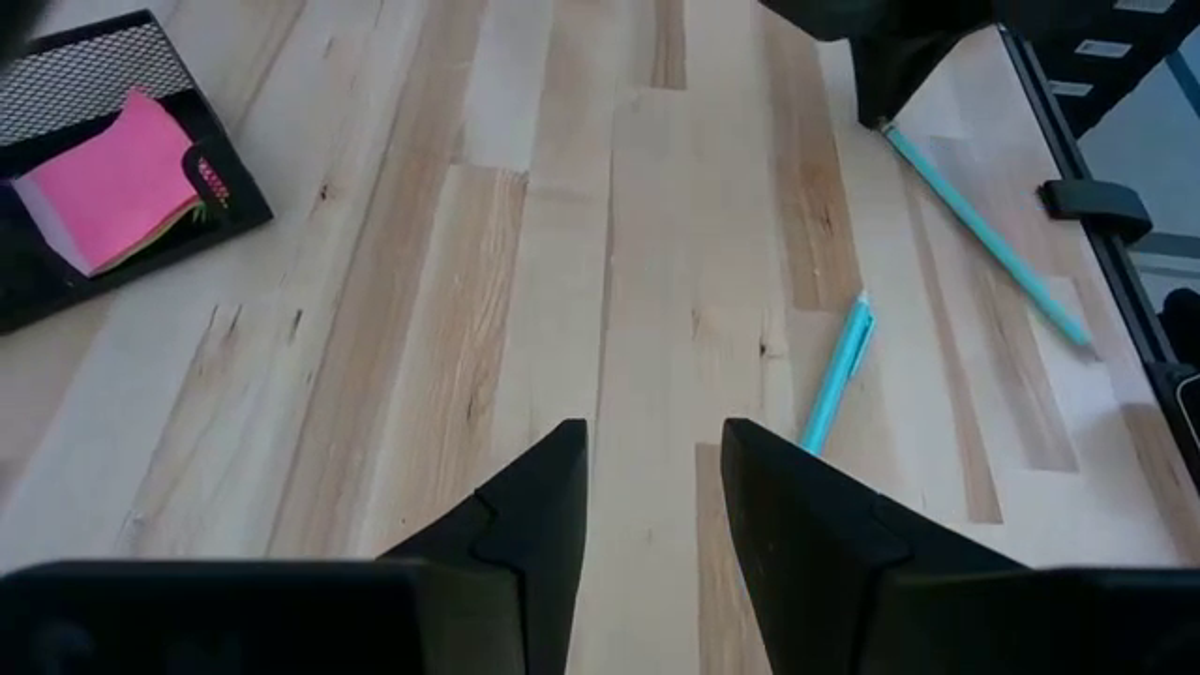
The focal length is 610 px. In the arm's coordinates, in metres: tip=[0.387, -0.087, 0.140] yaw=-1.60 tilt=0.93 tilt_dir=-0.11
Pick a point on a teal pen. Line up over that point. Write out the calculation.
Teal pen: at (998, 246)
Spot straight below the gripper: (588, 598)
Gap right in the picture ≈ 0.223 m
Gap up in the picture ≈ 0.184 m
Picture right, in the arm's axes = (cos(yaw), sin(yaw)) = (cos(-1.60), sin(-1.60)) = (-0.029, -1.000)
Picture up, in the arm's axes = (-sin(yaw), cos(yaw)) = (1.000, -0.029)
Move = gap right × picture right + gap up × picture up = 0.223 × (-0.029, -1.000) + 0.184 × (1.000, -0.029) = (0.178, -0.228) m
Goal = tip + move = (0.387, -0.087) + (0.178, -0.228) = (0.565, -0.315) m
Length of the move = √(0.178² + (-0.228)²) = 0.289 m
Lined up before the move (within 0.02 m)? 0.289 ≥ 0.02, so no
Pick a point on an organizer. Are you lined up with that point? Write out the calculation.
Organizer: at (68, 83)
Spot straight below the gripper: (588, 598)
Gap right in the picture ≈ -0.257 m
Gap up in the picture ≈ 0.218 m
Picture right, in the arm's axes = (cos(yaw), sin(yaw)) = (cos(-1.60), sin(-1.60)) = (-0.029, -1.000)
Picture up, in the arm's axes = (-sin(yaw), cos(yaw)) = (1.000, -0.029)
Move = gap right × picture right + gap up × picture up = -0.257 × (-0.029, -1.000) + 0.218 × (1.000, -0.029) = (0.225, 0.251) m
Goal = tip + move = (0.387, -0.087) + (0.225, 0.251) = (0.612, 0.164) m
Length of the move = √(0.225² + 0.251²) = 0.337 m
Lined up (within 0.02 m)? 0.337 ≥ 0.02, so no
